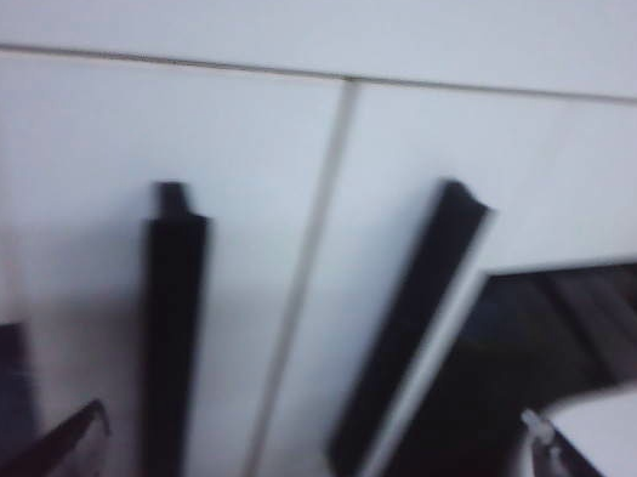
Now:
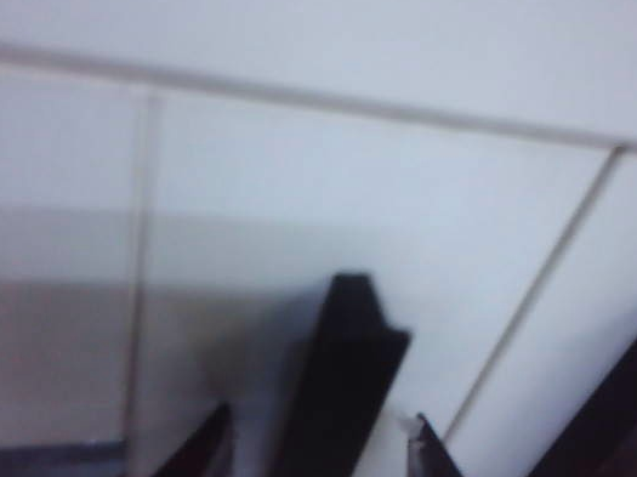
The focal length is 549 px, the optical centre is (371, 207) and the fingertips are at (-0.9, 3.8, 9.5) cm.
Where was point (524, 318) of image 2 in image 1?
[326, 211]
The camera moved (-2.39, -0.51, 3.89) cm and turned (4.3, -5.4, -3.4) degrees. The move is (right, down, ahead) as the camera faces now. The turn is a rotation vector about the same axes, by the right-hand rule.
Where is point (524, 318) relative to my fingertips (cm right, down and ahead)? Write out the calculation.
Same point in image 1: (326, 211)
Lens distortion: small
With the camera's turn undone = (326, 211) rotated by (-4.3, 5.4, 3.4) degrees = (376, 251)
Disparity in x = 376 - 524 = -148 px
Pixels from centre = 376 - 371 = 5 px
Depth = (focal length · move right - pixels from centre · move ahead) / disparity = (549 · (-2.39) - 5 · 3.89) / (-148) = (-1312.11 - 19.45) / (-148) = -1331.56 / (-148) = 9.0 cm
Right of the camera = (x - centre x) · depth / focal length = (524 - 371) · 9.0 / 549 = 2.5 cm
Down from the camera = (y - centre y) · depth / focal length = (318 - 207) · 9.0 / 549 = 1.8 cm
Offset = (right, down, depth) - fingertips = (2.5, 1.8, 9.0) - (-0.9, 3.8, 9.5) = (3.4, -2.0, -0.5) cm
Would the fingertips close on that exact spot? no
